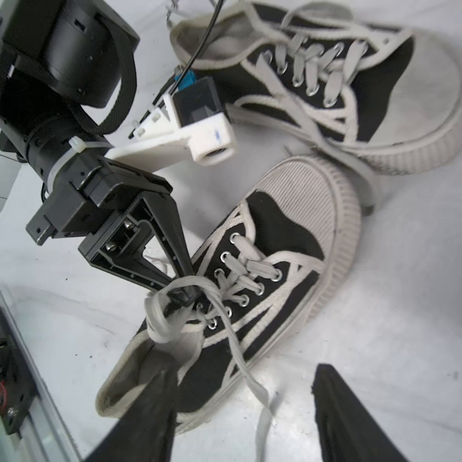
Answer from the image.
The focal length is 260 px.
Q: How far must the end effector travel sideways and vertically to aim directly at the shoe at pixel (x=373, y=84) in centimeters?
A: right 8.4 cm, up 9.3 cm
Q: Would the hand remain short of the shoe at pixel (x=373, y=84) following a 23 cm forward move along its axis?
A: no
